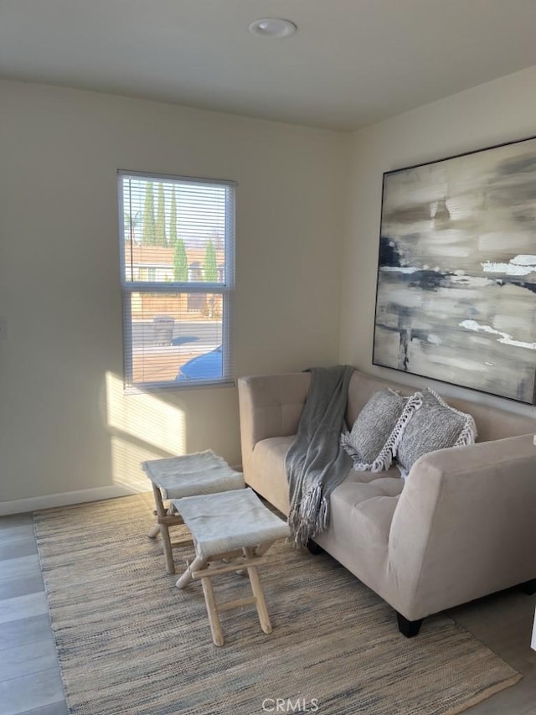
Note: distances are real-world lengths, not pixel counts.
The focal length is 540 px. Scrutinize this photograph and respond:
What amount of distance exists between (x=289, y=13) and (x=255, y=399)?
2059mm

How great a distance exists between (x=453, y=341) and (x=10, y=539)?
8.79ft

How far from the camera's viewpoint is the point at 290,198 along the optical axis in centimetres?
375

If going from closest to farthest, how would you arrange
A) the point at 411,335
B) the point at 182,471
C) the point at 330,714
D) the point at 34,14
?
the point at 330,714, the point at 34,14, the point at 182,471, the point at 411,335

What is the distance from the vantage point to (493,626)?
2.27 meters

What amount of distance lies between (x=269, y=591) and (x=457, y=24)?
256cm

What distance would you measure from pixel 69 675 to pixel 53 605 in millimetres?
463

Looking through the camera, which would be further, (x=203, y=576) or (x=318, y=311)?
(x=318, y=311)

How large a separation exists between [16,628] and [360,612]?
145cm

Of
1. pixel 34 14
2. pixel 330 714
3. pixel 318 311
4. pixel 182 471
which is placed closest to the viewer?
pixel 330 714

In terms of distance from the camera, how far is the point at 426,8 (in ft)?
6.64

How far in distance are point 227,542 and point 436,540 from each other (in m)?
0.81

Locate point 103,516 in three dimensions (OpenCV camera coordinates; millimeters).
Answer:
(-988, 955, 3229)

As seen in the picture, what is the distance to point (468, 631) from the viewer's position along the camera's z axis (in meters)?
2.24

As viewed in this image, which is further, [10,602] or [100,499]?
[100,499]

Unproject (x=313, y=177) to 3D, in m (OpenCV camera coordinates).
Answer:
(0.32, -1.28, 3.81)

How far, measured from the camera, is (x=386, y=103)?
3.17m

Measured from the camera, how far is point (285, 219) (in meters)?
3.76

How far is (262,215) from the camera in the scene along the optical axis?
367 cm

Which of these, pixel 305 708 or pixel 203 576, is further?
pixel 203 576

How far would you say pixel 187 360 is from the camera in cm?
360

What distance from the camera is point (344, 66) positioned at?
2.60 metres

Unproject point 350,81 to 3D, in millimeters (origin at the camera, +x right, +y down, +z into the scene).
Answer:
(430, -1437, 2805)
